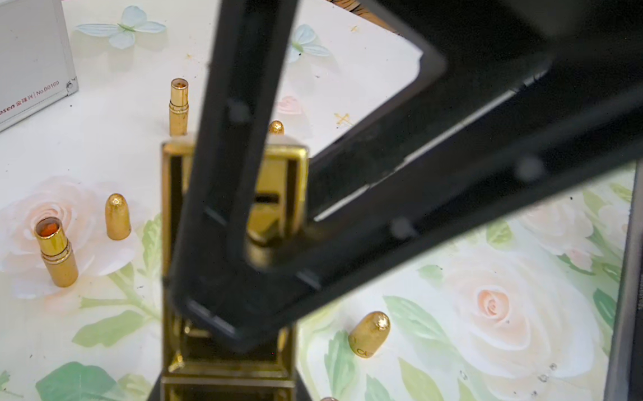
depth from camera for the point at [562, 301]
38.6 centimeters
Between the point at [62, 112] and the point at [8, 254], how far is it?
16.4 centimeters
What is the depth value of the point at [493, 394]?
31.2 centimeters
Out of the point at [582, 377] and the point at [8, 254], which is closer in?
the point at [8, 254]
